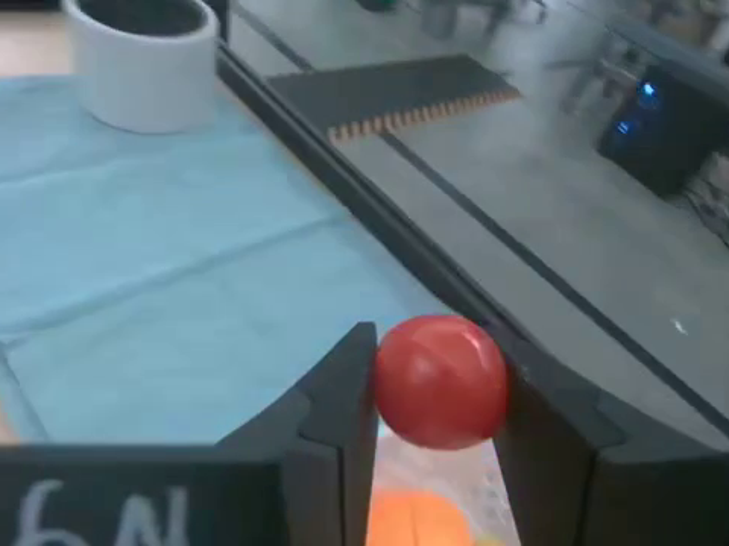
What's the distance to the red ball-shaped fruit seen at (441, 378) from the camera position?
0.085 m.

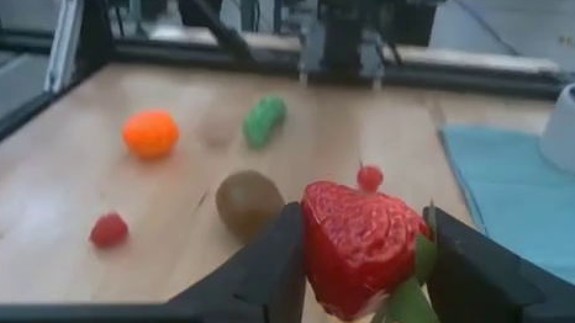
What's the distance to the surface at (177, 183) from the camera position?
0.390 m.

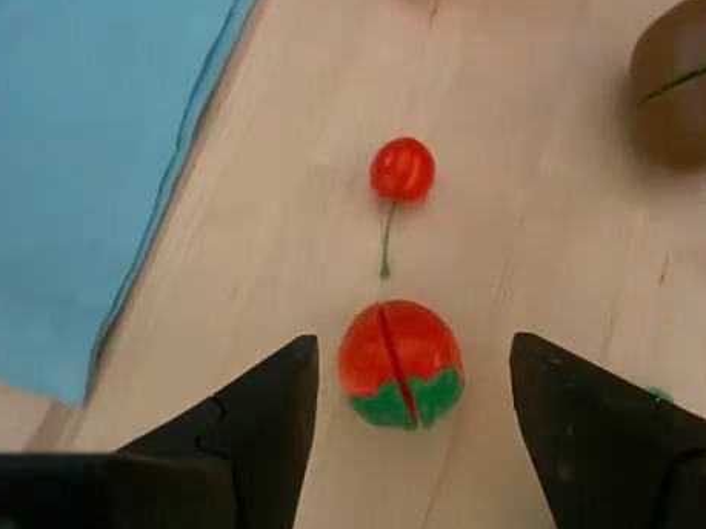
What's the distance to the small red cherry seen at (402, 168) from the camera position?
0.191 m.

